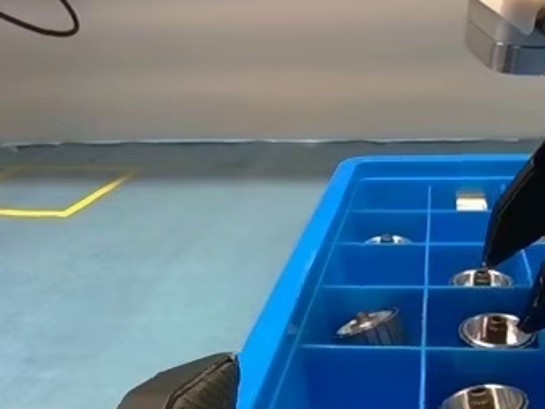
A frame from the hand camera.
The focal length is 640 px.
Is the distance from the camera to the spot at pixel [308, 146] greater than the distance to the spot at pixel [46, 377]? Yes.
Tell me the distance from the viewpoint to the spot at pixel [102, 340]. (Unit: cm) 36.7cm.
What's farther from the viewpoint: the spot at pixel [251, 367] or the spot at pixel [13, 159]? The spot at pixel [13, 159].
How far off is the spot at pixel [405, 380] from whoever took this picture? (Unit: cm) 25.0cm.
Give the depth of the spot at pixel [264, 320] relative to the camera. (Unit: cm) 24.6cm.
